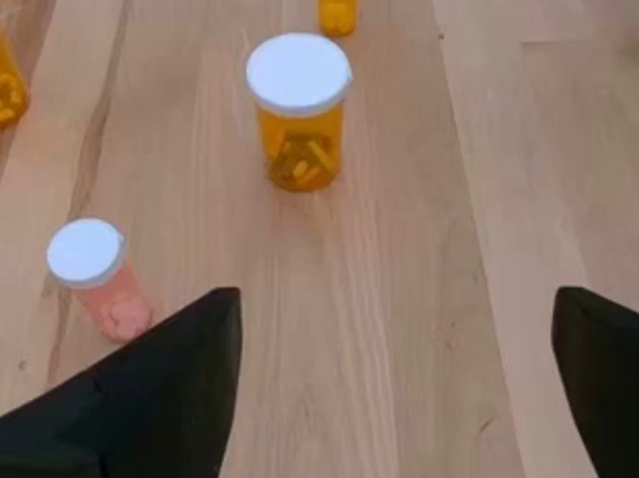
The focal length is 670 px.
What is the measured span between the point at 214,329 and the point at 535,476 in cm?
21.0

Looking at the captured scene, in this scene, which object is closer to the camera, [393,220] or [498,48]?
[393,220]

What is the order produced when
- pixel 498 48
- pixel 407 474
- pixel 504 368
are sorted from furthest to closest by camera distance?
1. pixel 498 48
2. pixel 504 368
3. pixel 407 474

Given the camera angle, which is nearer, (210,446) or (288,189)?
(210,446)

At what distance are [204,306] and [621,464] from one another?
0.060 m

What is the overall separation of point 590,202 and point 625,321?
0.834 feet

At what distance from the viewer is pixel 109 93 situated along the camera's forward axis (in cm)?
36.8

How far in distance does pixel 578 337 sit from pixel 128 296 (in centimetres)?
21.0

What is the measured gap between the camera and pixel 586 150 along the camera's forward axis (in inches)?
13.40

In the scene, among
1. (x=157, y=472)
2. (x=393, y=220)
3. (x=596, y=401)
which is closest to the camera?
(x=157, y=472)

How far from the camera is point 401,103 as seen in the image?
0.360m

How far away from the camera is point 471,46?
0.383 m

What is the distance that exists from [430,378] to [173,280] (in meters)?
0.122

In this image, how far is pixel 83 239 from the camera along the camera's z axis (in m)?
0.246

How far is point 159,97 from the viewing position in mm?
365

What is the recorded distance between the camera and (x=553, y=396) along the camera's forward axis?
0.900 ft

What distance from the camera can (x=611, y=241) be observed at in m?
0.312

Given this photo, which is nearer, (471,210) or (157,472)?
(157,472)

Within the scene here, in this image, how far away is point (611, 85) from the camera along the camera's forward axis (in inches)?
14.35

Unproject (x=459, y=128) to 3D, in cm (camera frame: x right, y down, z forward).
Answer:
(7.4, -5.9, 35.0)

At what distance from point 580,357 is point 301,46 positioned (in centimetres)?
22.4

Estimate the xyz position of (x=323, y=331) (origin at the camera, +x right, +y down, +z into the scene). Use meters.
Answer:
(0.002, 0.040, 0.291)

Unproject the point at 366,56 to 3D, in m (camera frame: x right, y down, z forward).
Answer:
(0.027, -0.106, 0.379)
